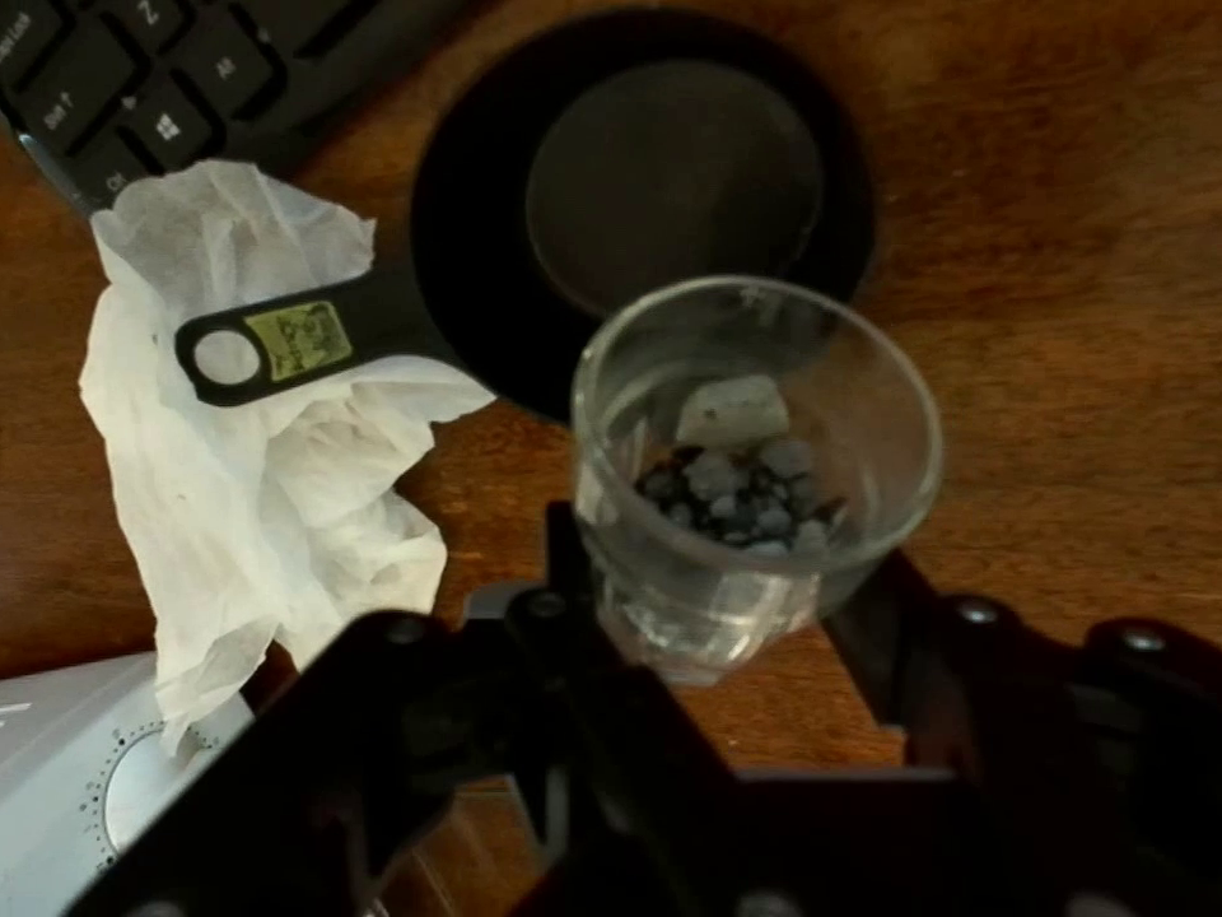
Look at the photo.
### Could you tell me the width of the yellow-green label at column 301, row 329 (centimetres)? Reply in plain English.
The physical width of the yellow-green label at column 301, row 329 comes out to 1.4 cm.

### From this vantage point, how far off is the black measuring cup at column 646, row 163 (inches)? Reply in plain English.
The black measuring cup at column 646, row 163 has a depth from the camera of 7.8 in.

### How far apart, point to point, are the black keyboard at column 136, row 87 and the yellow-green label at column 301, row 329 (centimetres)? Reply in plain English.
Taking depth into account, the black keyboard at column 136, row 87 and the yellow-green label at column 301, row 329 are 7.2 cm apart.

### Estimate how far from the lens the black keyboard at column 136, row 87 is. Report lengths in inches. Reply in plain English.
The distance from the camera to the black keyboard at column 136, row 87 is 8.6 in.

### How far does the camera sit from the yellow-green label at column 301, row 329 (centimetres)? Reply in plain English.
The yellow-green label at column 301, row 329 lies at roughly 20.6 cm from the camera.

